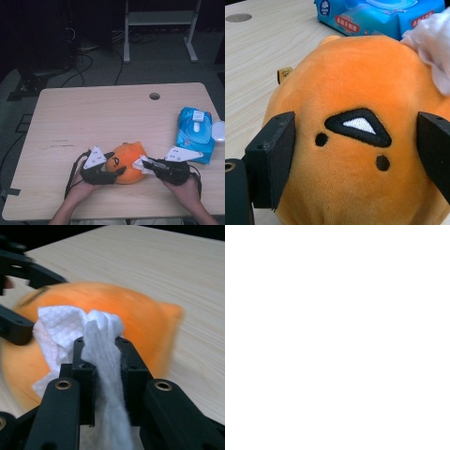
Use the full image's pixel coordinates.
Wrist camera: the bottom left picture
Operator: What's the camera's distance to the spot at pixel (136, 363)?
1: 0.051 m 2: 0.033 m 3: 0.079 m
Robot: 3: 0.079 m
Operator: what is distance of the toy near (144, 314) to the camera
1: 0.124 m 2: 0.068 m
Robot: 1: 0.124 m
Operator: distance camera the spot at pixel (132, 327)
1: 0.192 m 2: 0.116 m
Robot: 2: 0.116 m
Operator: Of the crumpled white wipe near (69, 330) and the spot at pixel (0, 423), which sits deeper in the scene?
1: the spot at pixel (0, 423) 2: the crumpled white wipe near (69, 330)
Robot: 2: the crumpled white wipe near (69, 330)
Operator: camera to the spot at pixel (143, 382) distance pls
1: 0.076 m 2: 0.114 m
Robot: 1: 0.076 m
